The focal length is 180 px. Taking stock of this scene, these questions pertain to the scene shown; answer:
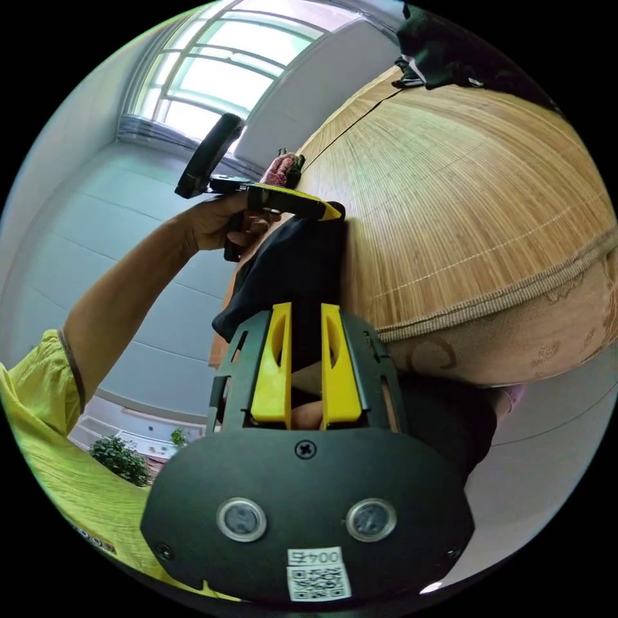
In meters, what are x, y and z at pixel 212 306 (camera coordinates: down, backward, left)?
(-0.076, -1.664, 0.971)

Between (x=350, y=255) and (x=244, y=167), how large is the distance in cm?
291.0

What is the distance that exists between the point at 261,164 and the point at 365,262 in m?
2.854

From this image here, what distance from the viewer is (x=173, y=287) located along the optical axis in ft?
4.726

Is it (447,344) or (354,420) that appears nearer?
(354,420)

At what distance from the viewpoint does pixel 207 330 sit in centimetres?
158.6

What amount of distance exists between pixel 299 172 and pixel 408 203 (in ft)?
2.667

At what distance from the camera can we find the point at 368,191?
0.929 ft

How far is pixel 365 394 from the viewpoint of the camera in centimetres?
6.7

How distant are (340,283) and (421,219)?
0.148 m

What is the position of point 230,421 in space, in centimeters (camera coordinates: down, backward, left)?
(4.0, -5.7, 2.9)

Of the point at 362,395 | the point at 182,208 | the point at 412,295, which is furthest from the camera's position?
the point at 182,208

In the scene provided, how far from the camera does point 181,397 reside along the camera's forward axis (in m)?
1.297

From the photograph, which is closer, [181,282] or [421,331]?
[421,331]

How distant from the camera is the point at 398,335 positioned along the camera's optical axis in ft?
0.561

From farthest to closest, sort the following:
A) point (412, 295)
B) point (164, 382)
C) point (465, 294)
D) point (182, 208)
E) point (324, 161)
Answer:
point (182, 208) → point (164, 382) → point (324, 161) → point (412, 295) → point (465, 294)

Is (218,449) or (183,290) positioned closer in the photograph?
(218,449)

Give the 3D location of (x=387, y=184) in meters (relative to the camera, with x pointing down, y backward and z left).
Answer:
(-0.225, -0.248, -0.136)

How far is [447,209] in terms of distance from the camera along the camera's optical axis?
152 mm

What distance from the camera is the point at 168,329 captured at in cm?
135.0

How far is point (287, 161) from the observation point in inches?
30.81

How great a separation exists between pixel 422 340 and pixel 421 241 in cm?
11.4

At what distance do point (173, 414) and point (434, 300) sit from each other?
195.5 cm
